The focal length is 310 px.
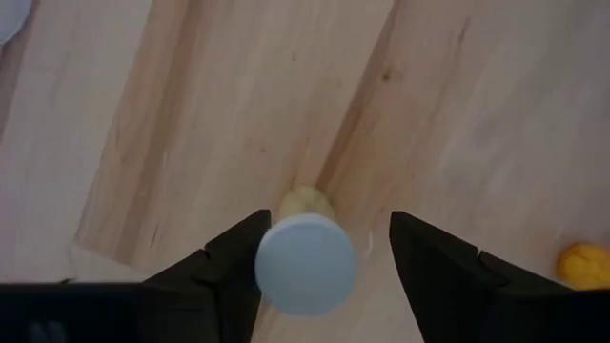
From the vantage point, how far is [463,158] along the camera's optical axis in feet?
0.47

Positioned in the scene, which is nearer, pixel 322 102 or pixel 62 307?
pixel 62 307

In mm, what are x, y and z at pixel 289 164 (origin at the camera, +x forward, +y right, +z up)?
(141, -8, 5)

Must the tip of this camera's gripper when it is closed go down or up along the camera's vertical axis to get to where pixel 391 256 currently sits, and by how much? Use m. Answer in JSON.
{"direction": "down", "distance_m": 0.021}

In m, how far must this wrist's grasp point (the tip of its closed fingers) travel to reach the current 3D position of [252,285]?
0.04

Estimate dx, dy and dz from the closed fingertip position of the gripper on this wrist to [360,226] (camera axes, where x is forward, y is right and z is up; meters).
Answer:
(0.037, 0.015, -0.006)

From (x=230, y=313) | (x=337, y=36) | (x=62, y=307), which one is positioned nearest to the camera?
(x=62, y=307)

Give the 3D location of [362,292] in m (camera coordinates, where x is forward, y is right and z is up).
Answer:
(0.152, 0.027, -0.058)

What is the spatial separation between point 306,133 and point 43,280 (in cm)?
14.4

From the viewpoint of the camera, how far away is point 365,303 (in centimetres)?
15.2

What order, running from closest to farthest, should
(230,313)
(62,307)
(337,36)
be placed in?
(62,307) → (230,313) → (337,36)

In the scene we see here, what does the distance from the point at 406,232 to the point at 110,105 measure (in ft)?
0.44

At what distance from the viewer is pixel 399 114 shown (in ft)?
0.46

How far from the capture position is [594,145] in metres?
0.14

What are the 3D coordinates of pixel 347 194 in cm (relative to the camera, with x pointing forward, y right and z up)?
(14.4, 1.9, -0.9)

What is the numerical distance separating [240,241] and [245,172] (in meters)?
0.07

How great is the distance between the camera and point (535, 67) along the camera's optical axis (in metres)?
0.14

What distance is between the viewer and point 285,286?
8.5cm

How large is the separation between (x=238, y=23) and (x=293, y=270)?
0.11 m

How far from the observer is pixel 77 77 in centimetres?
13.3

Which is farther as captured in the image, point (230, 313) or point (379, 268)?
point (379, 268)

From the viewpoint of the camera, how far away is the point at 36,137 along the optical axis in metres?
0.14

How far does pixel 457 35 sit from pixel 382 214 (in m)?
0.09

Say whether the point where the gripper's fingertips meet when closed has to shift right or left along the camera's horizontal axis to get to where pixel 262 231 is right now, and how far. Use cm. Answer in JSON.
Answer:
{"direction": "left", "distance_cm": 2.3}

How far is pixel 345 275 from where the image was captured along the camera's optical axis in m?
0.09

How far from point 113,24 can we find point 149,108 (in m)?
0.04

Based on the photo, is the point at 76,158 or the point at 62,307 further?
the point at 76,158
